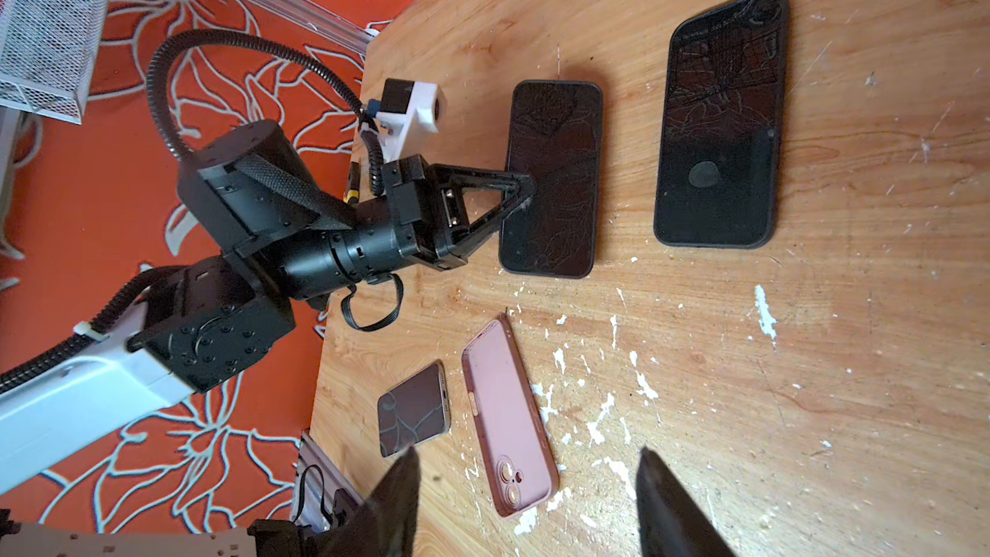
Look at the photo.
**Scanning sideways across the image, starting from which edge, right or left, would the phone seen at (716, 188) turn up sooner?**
Right.

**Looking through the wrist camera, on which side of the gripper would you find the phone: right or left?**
Right.

